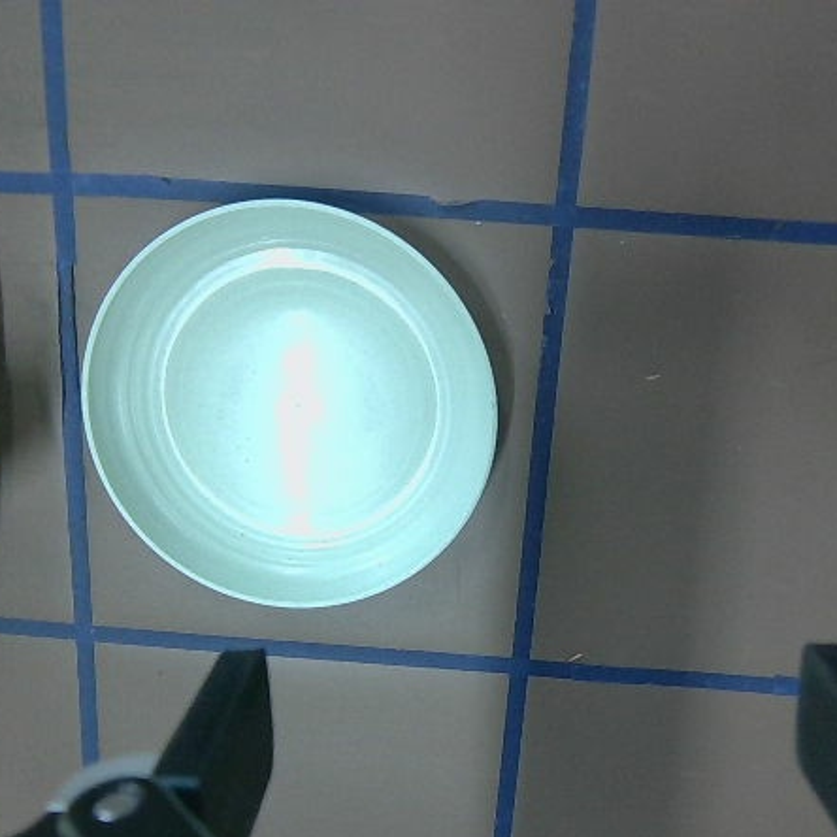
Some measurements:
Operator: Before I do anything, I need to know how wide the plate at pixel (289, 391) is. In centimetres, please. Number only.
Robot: 19.3
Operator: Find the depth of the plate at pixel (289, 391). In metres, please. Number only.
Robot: 0.428
